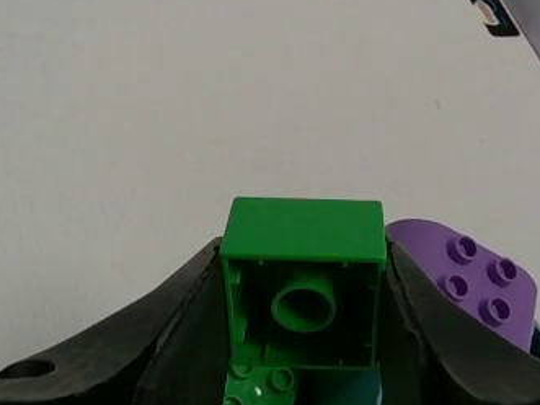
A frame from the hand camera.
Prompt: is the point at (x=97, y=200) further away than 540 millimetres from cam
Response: no

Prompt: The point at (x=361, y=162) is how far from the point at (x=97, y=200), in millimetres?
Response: 153 millimetres

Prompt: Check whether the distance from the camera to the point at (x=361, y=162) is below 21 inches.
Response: yes

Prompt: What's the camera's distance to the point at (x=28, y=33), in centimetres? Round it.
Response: 34 centimetres

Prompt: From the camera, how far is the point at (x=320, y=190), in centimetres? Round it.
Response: 36 centimetres

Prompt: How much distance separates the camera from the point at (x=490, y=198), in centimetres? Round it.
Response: 40 centimetres

